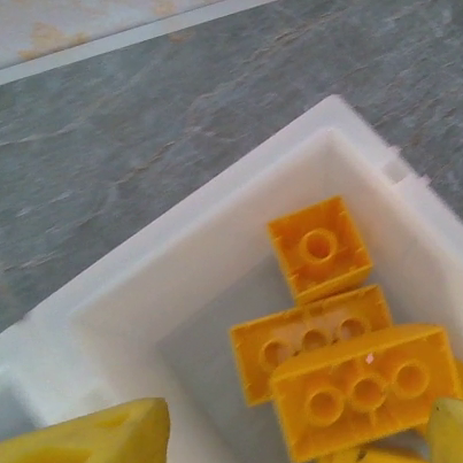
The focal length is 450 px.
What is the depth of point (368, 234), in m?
0.18
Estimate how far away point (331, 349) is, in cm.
16.8
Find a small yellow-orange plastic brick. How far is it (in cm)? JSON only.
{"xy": [323, 257], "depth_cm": 17.6}
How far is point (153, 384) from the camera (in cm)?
15.9
